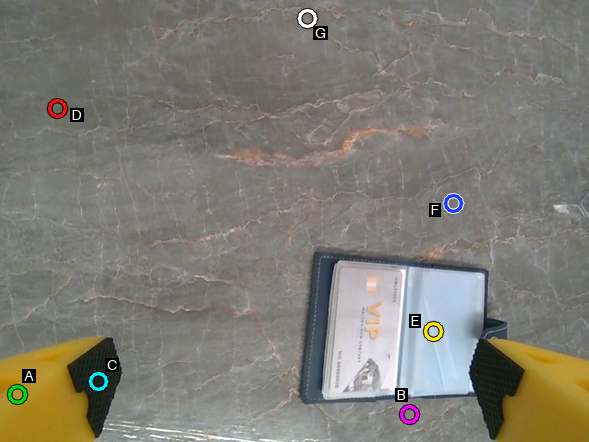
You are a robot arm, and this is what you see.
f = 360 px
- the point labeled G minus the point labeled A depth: 7.8 inches.
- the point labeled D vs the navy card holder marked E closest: The point labeled D.
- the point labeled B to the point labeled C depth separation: 7.5 inches.
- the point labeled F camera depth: 11.8 inches.
